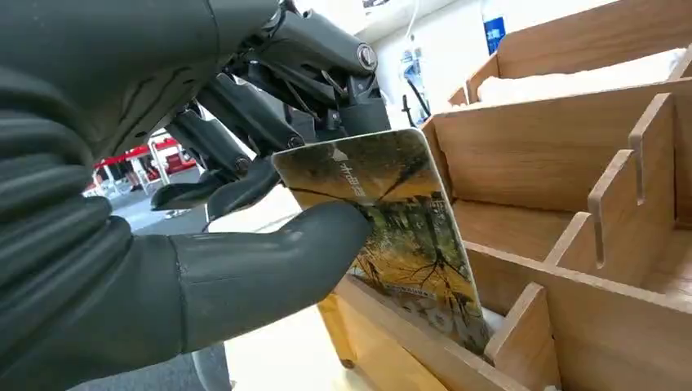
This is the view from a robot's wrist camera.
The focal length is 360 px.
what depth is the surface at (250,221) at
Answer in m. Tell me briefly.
0.507 m.

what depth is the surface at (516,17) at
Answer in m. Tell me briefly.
0.454 m.

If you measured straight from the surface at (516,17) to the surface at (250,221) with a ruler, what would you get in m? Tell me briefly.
Estimated: 0.449 m.

